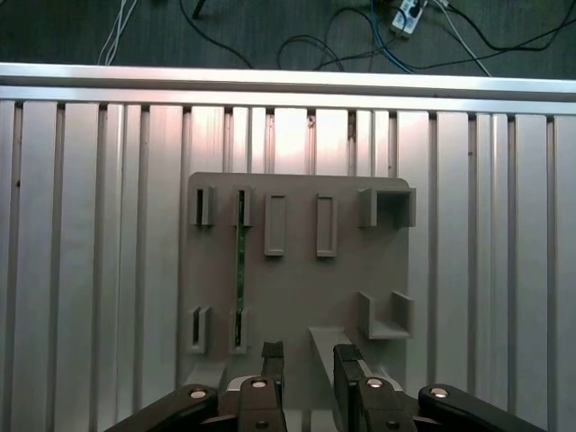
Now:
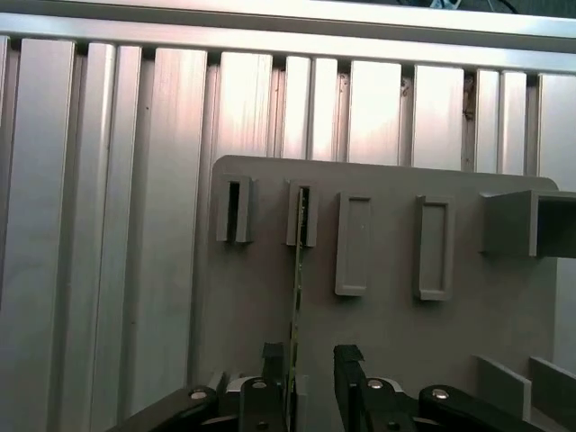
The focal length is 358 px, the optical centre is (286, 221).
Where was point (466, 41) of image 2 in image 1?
[349, 92]
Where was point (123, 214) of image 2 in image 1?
[133, 211]
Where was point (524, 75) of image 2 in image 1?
[387, 112]
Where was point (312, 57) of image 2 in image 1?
[250, 106]
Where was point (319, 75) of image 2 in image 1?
[254, 118]
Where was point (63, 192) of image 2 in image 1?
[95, 198]
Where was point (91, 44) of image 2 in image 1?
[108, 105]
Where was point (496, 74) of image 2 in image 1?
[369, 112]
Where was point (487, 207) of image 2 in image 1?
[360, 198]
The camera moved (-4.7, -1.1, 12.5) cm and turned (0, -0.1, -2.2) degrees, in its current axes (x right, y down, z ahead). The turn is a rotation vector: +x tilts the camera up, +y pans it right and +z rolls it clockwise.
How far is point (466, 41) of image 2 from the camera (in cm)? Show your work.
Same point in image 1: (349, 92)
Lens distortion: small
Corrected for the turn = (349, 92) rotated by (0, 0.1, 2.2) degrees = (355, 94)
Shift in x = 355 - 466 = -111 px
Pixels from centre = 355 - 286 = 69 px
Depth = (focal length * move right - pixels from centre * move ahead) / shift = (358 * (-4.7) - 69 * 12.5) / (-111) = (-1682.6 - 862.5) / (-111) = -2545.1 / (-111) = 22.9 cm
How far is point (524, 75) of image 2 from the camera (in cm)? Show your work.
Same point in image 1: (387, 112)
Lens distortion: small
Corrected for the turn = (387, 112) rotated by (0, 0.1, 2.2) degrees = (392, 116)
Shift in x = 392 - 524 = -132 px
Pixels from centre = 392 - 286 = 106 px
Depth = (focal length * move right - pixels from centre * move ahead) / shift = (358 * (-4.7) - 106 * 12.5) / (-132) = (-1682.6 - 1325) / (-132) = -3007.6 / (-132) = 22.8 cm
